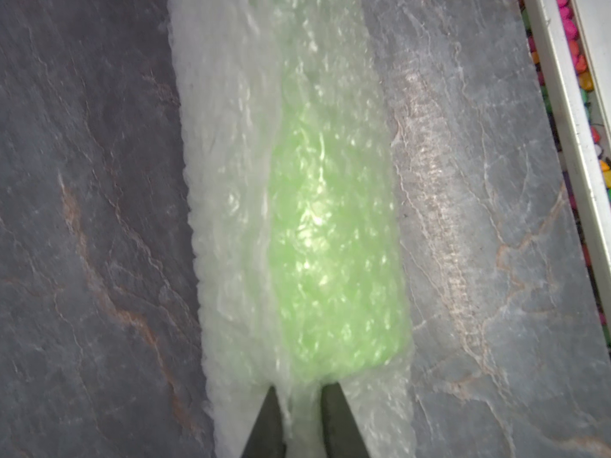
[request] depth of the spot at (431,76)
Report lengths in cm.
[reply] 17.3 cm
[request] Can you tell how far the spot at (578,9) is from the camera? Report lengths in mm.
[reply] 175 mm
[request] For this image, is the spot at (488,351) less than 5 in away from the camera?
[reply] No
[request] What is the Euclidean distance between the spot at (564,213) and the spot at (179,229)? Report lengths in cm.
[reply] 22.2 cm
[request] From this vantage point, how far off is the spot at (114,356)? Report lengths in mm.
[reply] 176 mm
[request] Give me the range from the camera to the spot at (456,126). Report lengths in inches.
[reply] 6.7 in
